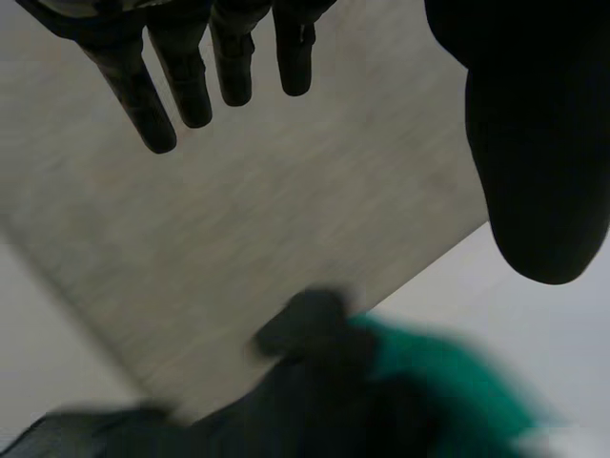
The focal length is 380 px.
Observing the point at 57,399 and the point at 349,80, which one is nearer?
the point at 57,399

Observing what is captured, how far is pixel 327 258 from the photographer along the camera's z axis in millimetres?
609

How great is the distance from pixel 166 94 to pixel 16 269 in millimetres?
328

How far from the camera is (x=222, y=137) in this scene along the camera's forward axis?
1.877 ft

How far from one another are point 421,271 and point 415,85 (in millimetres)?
303

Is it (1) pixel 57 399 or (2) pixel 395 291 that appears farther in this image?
(2) pixel 395 291

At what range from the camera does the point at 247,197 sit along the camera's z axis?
0.585 m

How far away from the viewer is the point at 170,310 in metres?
0.591

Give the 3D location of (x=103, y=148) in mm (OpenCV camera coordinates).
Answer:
(-302, -125, 555)

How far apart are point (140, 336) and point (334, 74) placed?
511mm

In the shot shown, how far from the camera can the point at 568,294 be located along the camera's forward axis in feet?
1.168

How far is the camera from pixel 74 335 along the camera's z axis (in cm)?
52.9

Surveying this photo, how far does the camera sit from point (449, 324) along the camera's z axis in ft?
1.441

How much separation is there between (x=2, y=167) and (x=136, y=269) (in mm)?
241

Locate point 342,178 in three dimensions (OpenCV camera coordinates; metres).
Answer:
(0.059, -0.085, 0.599)

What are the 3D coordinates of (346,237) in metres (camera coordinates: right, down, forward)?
(0.066, 0.008, 0.609)

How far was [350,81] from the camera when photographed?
0.584m

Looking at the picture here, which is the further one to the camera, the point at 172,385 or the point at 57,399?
the point at 172,385

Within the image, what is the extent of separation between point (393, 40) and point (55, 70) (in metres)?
0.506

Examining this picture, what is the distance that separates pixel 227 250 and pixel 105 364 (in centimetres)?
24.0

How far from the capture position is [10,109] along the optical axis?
21.14 inches
